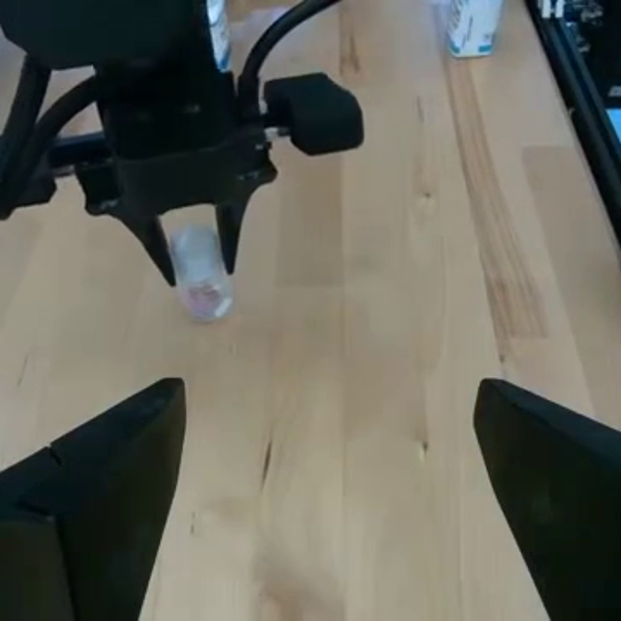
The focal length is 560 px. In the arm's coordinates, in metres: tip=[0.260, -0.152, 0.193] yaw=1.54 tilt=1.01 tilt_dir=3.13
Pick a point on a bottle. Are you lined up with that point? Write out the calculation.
Bottle: at (206, 287)
Where the gripper would land, going straight down: (313, 613)
Error right in the image ~ -0.061 m
Error up in the image ~ 0.174 m
Image right, in the arm's axes = (cos(yaw), sin(yaw)) = (cos(1.54), sin(1.54)) = (0.031, 1.000)
Image up, in the arm's axes = (-sin(yaw), cos(yaw)) = (-1.000, 0.031)
Move = error right * image right + error up * image up = -0.061 * (0.031, 1.000) + 0.174 * (-1.000, 0.031) = (-0.176, -0.056) m
Goal = tip + move = (0.260, -0.152) + (-0.176, -0.056) = (0.084, -0.208) m
Length of the move = sqrt((-0.176)**2 + (-0.056)**2) = 0.185 m
Lined up (within 0.02 m)? 0.185 >= 0.02, so no
